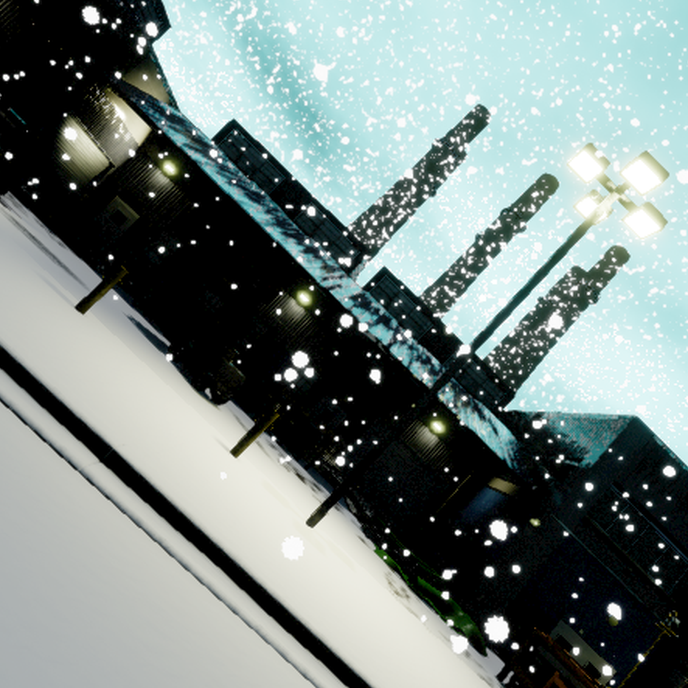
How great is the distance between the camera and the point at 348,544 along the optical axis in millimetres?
12442

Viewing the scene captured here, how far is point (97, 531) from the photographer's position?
412 cm

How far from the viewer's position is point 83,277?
50.7 feet

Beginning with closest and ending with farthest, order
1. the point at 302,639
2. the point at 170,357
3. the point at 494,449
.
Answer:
the point at 302,639 < the point at 170,357 < the point at 494,449

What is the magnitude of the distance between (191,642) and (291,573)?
2556mm

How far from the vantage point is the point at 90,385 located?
635 cm

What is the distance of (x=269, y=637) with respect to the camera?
4702mm

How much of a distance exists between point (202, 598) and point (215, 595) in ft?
0.82

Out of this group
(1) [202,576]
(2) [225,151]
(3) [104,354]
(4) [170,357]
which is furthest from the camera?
(2) [225,151]

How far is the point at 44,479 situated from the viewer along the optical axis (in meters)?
4.21

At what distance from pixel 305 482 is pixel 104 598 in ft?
41.8

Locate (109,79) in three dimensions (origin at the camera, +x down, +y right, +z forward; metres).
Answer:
(-9.86, -8.81, 19.88)

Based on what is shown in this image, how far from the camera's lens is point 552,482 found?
66.6ft

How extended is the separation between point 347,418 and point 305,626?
65.8ft

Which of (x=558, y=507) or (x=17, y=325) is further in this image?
(x=558, y=507)

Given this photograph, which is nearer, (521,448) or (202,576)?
(202,576)

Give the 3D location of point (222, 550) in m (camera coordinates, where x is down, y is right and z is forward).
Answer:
(2.20, -1.27, 5.15)

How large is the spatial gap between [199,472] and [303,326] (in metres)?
18.9

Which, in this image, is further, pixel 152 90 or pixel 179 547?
pixel 152 90

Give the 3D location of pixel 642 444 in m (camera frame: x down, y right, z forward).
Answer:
(3.91, 11.42, 18.38)

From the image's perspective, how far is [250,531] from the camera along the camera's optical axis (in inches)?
250

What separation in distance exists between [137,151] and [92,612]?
2678 cm

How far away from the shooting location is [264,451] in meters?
14.7
